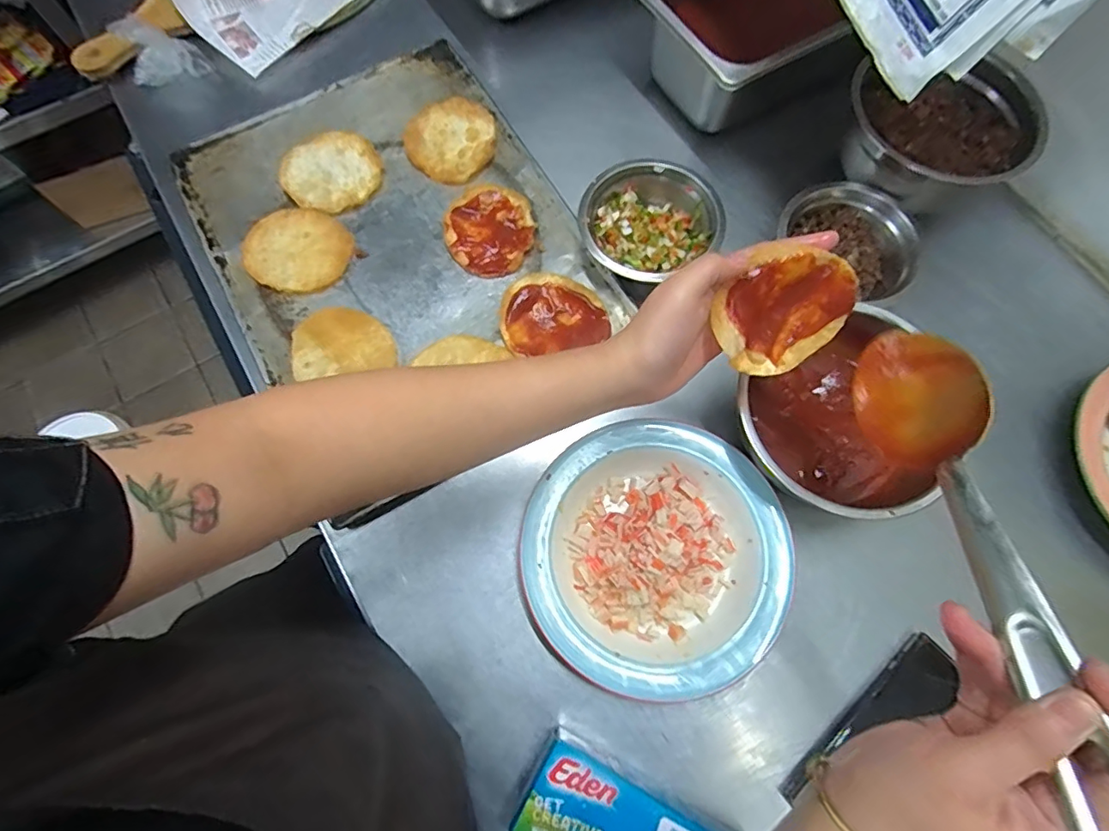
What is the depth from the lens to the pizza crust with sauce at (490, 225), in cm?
54.9
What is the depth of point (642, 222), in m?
0.502
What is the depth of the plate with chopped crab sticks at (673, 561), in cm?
43.9
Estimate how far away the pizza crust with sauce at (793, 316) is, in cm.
35.8
